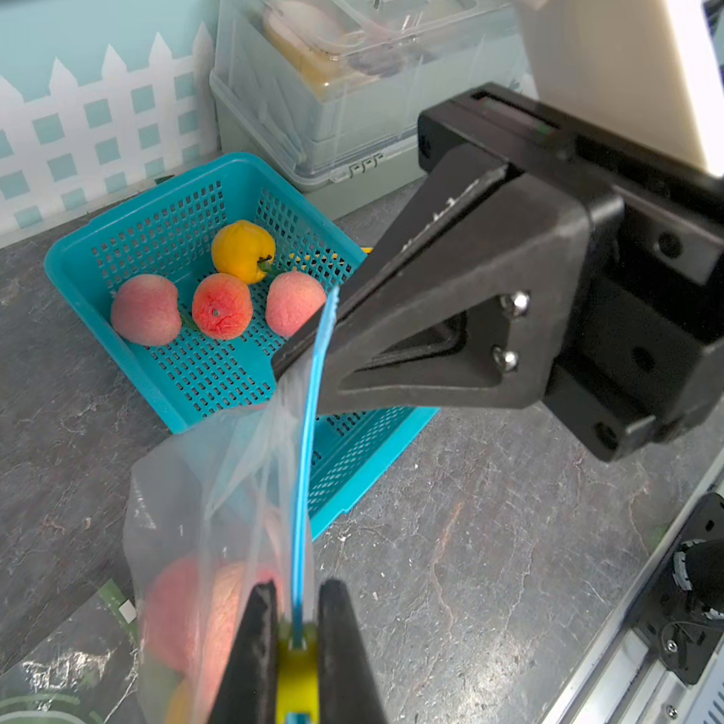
Relative to the peach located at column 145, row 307, is the camera's pointing error a leftward one?
Answer: No.
Of left or right, which half of the picture contains the peach?
Answer: Left.
